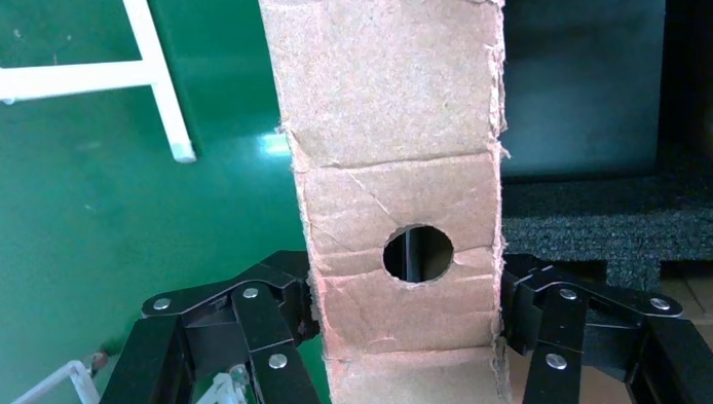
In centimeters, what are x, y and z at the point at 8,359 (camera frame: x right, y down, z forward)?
(-155.5, 70.4, 197.9)

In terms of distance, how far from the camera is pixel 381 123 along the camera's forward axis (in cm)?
11.0

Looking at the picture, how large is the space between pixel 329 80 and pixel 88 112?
55.35 inches

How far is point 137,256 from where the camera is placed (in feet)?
4.873

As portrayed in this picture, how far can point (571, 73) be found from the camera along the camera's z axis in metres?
0.401

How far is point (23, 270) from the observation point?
1.717 metres

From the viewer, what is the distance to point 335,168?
0.113m

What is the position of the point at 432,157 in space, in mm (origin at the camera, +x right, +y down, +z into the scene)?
(19, -11, 111)

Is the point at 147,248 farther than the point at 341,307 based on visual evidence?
Yes

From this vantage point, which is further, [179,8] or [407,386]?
[179,8]

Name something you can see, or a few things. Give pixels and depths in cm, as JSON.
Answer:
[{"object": "small cardboard box", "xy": [395, 123], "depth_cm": 10.9}]

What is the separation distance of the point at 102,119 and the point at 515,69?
1.223 meters

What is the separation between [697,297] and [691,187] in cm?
9.4

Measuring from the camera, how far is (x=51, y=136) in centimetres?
136.4

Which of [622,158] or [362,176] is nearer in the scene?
[362,176]

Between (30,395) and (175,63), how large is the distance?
1303mm

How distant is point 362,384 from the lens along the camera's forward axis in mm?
130

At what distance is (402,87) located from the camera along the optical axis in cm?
10.7
